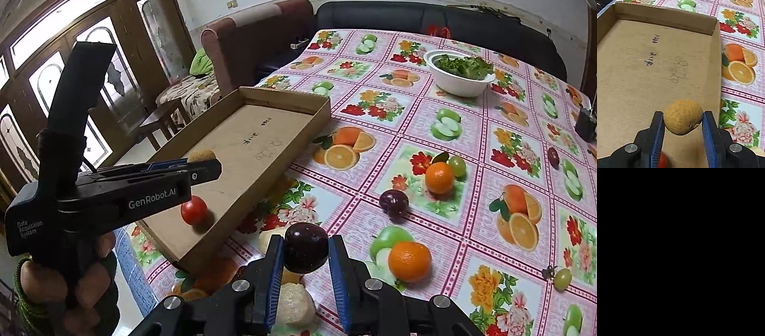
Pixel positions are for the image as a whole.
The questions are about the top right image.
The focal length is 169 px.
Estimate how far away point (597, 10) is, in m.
1.21
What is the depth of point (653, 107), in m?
0.20
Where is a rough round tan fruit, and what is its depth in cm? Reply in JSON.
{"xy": [683, 116], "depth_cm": 10.9}
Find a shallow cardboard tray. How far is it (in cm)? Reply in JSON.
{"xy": [625, 63], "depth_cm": 24.1}
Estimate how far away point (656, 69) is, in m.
0.24
